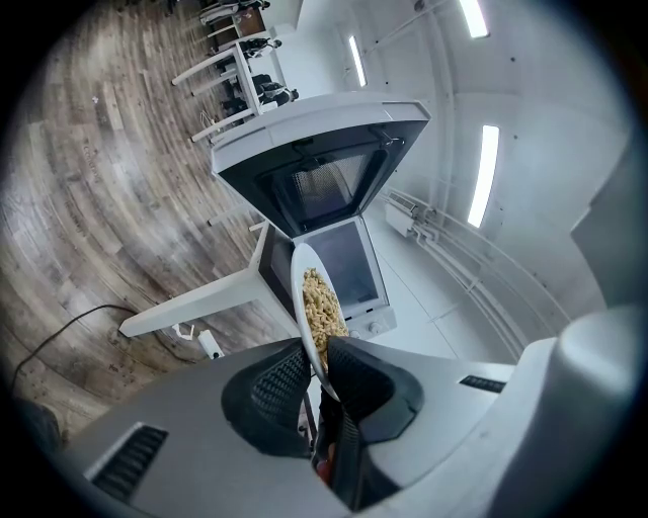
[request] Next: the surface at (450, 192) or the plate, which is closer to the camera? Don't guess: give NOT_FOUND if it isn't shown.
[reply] Should be the plate.
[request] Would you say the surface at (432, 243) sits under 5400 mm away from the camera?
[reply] Yes.
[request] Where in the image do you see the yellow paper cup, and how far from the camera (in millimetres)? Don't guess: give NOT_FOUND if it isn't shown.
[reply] NOT_FOUND
